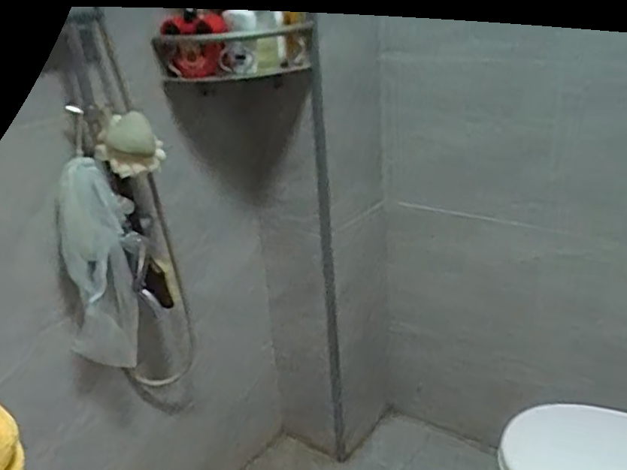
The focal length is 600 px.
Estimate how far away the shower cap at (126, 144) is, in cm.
118.1
